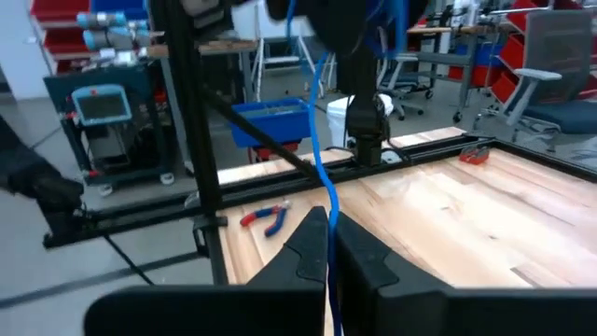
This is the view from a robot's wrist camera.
Query: Check whether point [293, 217] lies at a greater depth than point [114, 165].
Result: Nope.
Query: Point [109, 230] closer than 1m to the lens?
Result: Yep.
Query: What's the spatial distance between point [293, 217] and point [104, 25] (meters)?
Result: 2.04
Query: In this photo, does point [160, 74] lie less than 2.9m from the point the shot was taken from?
Result: Yep.
